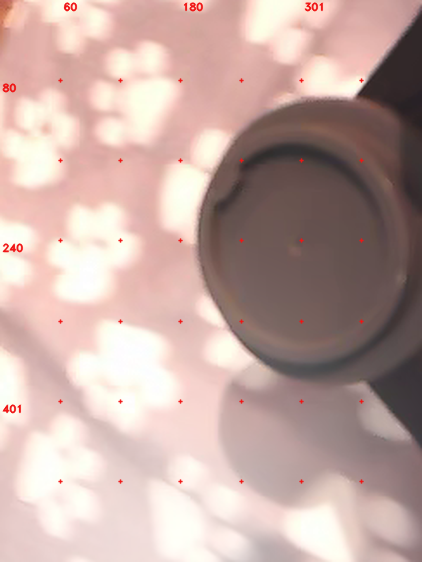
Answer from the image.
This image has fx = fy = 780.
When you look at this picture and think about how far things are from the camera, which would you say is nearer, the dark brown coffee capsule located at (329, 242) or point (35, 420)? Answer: The dark brown coffee capsule located at (329, 242)
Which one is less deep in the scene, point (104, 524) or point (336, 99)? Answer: Point (336, 99)
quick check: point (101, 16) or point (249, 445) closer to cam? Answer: Point (249, 445)
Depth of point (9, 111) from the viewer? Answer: 263 millimeters
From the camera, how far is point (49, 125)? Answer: 251 millimeters
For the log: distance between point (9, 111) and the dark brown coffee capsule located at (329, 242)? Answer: 200 millimeters
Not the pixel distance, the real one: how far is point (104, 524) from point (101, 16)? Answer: 153 millimeters
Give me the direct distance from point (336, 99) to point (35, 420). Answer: 173 millimeters
